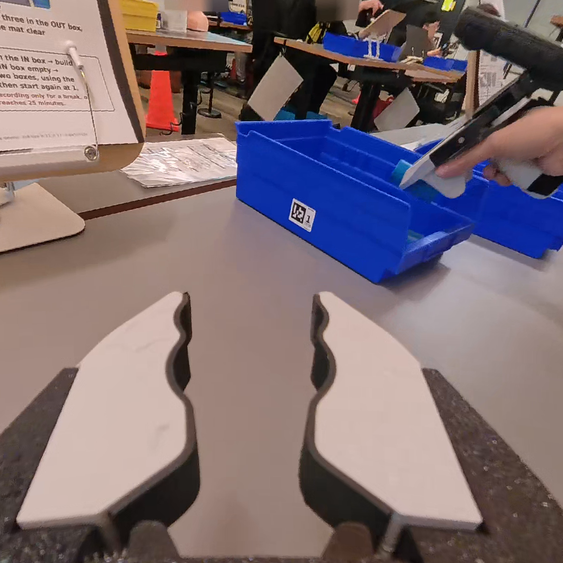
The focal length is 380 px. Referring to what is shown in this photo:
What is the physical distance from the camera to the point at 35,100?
1.077 ft

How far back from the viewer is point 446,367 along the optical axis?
371 mm

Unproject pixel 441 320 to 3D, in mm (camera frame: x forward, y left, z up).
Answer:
(440, -175, -48)

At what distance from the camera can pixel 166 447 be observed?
2.65 inches

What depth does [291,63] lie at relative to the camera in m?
3.474

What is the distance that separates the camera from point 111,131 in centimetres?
37.3

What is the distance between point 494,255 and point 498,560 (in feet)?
2.126

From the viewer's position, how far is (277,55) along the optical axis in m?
3.610

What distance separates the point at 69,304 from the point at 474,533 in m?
0.351

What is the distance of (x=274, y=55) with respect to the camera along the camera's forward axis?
3.650 meters

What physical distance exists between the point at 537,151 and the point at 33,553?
0.483 metres

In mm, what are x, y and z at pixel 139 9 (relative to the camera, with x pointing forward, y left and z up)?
(1744, 615, 1125)

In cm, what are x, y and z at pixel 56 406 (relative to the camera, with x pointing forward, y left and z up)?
(7.5, 4.8, -2.7)

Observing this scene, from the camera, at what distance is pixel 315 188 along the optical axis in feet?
1.598

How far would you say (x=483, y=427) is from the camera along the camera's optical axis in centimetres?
7.7
